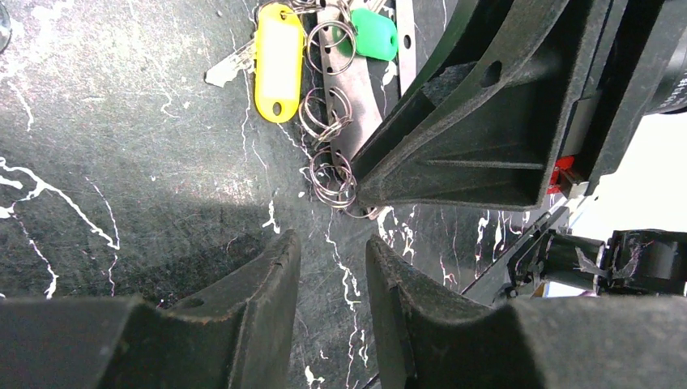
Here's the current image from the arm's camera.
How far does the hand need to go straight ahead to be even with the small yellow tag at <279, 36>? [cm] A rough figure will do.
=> 7 centimeters from the fingertips.
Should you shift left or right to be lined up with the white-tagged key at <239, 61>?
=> Left, judging by the image.
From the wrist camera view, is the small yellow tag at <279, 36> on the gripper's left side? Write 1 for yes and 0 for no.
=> 1
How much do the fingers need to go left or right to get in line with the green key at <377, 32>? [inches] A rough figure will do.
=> Roughly 1 inch right.
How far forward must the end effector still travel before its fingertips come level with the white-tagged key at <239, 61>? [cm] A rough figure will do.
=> 5 centimeters forward.
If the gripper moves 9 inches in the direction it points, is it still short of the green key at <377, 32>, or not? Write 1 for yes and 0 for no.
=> 0
